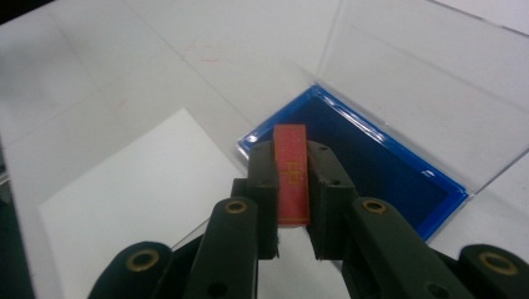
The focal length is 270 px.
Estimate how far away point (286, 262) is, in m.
0.174
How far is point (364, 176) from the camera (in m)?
0.179
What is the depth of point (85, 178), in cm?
23.2
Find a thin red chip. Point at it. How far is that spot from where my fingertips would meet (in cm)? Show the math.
Where the fingertips would meet: pixel (285, 164), depth ≈ 11.2 cm
Thin red chip: pixel (288, 133), depth ≈ 9.7 cm
Forward = object depth - fingertip depth = 9.7 - 11.2 = -1.5 cm
Right of the fingertips ≈ 0.0 cm
Down from the fingertips ≈ -1.2 cm
Straight-line distance = √(forward² + right² + down²) = √((-1.5)² + 0.0² + (-1.2)²) = 1.9 cm
